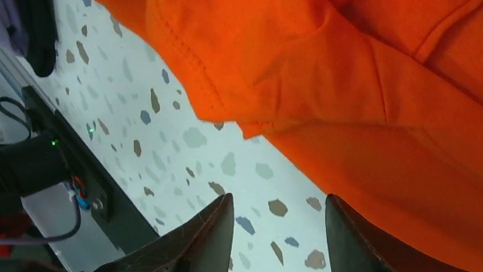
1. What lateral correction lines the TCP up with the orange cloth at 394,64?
Probably 3.9 centimeters to the right.
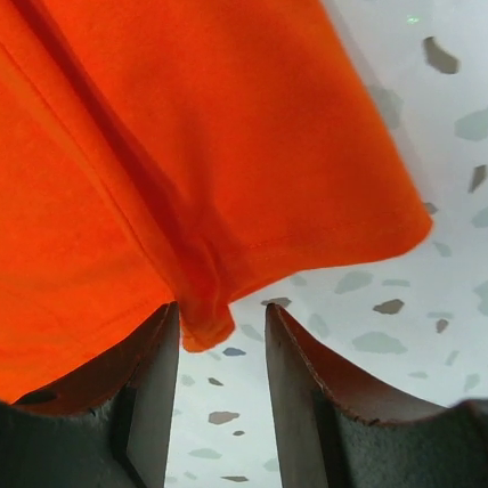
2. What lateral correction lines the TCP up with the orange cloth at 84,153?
Probably 4.8 centimeters to the left.
